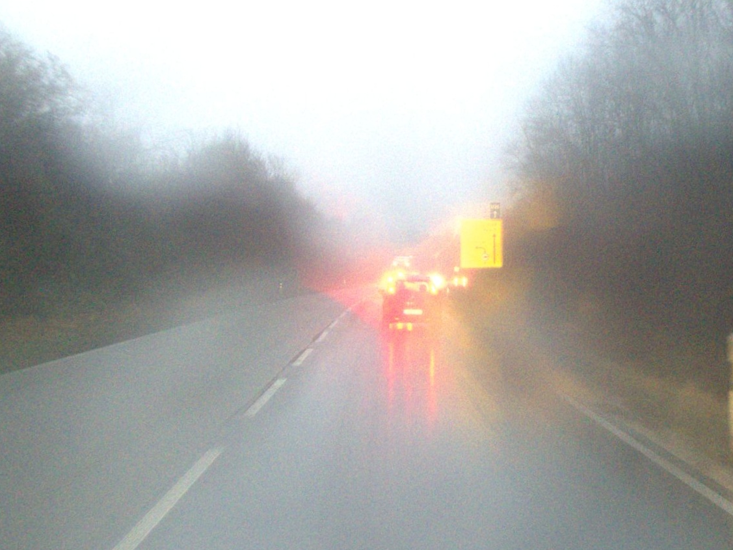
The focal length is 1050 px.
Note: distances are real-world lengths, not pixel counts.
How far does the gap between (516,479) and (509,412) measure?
11.2 ft

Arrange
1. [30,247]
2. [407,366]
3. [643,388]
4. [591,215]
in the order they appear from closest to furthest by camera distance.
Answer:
[643,388] → [407,366] → [30,247] → [591,215]

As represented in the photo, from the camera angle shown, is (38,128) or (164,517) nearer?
(164,517)

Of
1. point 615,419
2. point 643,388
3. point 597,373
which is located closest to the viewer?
point 615,419

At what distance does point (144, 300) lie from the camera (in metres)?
38.5

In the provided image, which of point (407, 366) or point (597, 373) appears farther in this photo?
point (407, 366)

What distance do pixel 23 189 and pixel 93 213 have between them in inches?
206

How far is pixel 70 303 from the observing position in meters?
31.0

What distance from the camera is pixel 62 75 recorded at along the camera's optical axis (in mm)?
35649

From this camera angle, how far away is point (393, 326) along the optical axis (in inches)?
1104

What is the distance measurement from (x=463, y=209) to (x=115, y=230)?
23846 millimetres

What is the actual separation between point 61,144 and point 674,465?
91.5 feet

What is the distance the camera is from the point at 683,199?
35.6m

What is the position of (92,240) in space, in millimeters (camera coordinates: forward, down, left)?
(34865, -1079, 8949)

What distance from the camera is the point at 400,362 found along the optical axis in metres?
28.2

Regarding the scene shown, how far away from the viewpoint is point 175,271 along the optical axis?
4699 cm

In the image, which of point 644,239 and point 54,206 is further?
point 54,206

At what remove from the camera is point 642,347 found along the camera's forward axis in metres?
30.1

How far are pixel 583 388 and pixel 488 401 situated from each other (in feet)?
143

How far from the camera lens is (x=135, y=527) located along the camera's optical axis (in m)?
6.52

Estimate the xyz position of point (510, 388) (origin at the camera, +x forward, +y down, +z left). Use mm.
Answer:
(57270, 5943, -7868)

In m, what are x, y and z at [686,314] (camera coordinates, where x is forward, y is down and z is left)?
(28.21, 1.03, -8.70)

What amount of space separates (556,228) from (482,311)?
593 cm
